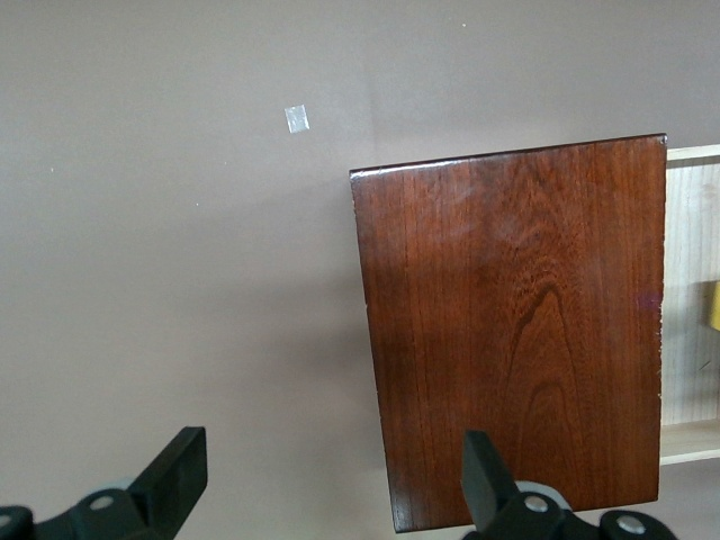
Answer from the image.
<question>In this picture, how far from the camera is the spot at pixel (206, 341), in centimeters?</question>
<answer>59</answer>
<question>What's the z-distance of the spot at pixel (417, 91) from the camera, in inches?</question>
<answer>21</answer>
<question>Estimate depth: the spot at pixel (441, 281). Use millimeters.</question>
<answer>366</answer>
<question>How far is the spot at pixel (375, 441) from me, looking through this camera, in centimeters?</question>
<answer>63</answer>
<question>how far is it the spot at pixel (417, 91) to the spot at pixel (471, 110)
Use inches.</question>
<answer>3</answer>
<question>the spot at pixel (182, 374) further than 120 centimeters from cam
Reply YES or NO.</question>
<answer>NO</answer>
